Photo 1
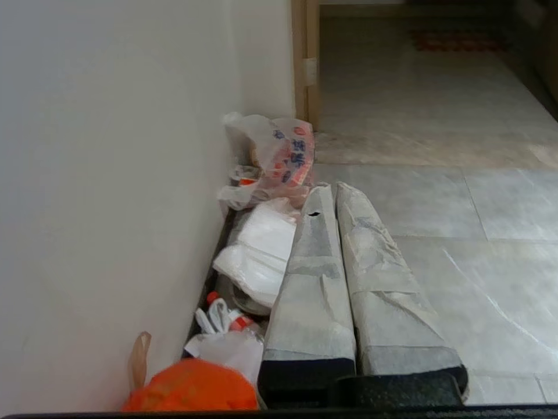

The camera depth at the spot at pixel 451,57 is 2130 mm.
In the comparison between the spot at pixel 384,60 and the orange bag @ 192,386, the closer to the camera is the orange bag @ 192,386.
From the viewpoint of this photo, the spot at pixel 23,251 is 407 mm away.
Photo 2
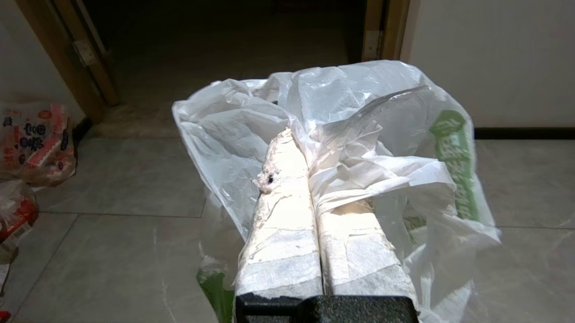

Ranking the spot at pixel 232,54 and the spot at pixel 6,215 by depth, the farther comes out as the spot at pixel 232,54.
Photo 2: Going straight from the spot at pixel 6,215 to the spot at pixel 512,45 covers 1528 mm.
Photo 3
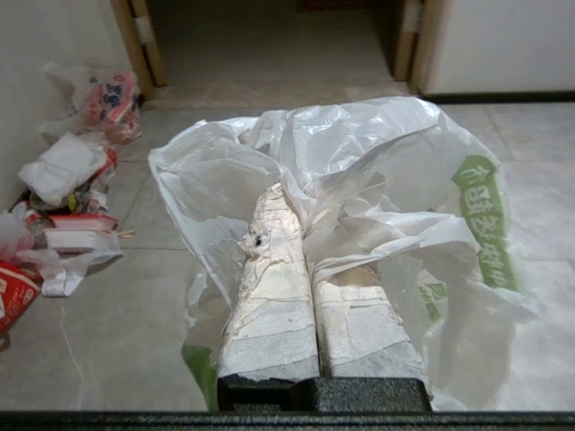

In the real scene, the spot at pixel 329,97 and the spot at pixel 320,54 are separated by 459 mm, point to point.
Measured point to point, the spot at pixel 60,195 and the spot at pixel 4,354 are 444 mm apart.
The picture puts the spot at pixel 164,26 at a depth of 2411 mm.
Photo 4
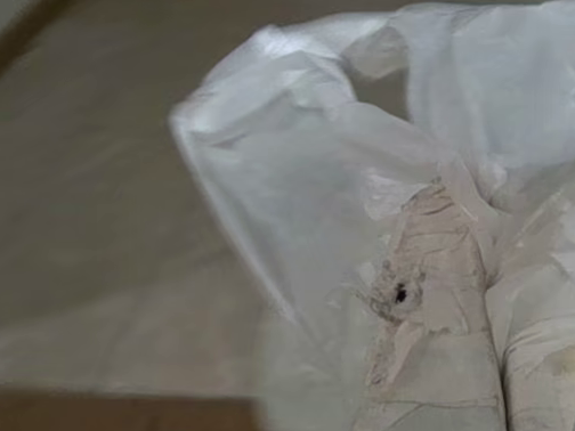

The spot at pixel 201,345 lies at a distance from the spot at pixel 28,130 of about 758 mm.
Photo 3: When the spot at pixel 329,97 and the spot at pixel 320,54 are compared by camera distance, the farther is the spot at pixel 320,54.
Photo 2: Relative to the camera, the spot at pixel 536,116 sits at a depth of 1104 mm.
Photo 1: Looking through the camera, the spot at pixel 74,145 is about 472 mm away.
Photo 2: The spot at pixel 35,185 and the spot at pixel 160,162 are 413 mm apart.
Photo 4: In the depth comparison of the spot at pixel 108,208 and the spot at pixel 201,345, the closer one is the spot at pixel 201,345.
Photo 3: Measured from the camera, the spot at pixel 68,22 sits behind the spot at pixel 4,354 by 531 mm.
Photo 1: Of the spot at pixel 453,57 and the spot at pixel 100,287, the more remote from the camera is the spot at pixel 453,57.
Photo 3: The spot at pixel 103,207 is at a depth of 1184 mm.
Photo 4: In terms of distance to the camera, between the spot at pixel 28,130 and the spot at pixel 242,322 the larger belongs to the spot at pixel 28,130.
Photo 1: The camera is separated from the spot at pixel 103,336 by 549 mm.
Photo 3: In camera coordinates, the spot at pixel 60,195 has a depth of 1083 mm.
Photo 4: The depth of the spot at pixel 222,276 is 1175 mm.
